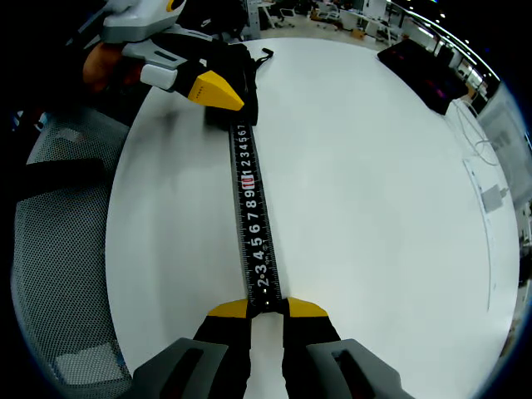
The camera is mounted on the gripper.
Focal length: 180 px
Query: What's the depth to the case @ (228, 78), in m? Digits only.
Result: 0.128
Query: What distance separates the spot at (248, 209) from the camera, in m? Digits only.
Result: 0.128
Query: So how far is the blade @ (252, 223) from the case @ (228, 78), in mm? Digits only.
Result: 137
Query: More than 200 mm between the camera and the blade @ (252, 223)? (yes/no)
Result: no
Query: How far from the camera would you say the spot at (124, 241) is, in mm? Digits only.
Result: 148
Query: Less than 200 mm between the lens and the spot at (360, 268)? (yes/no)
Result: yes
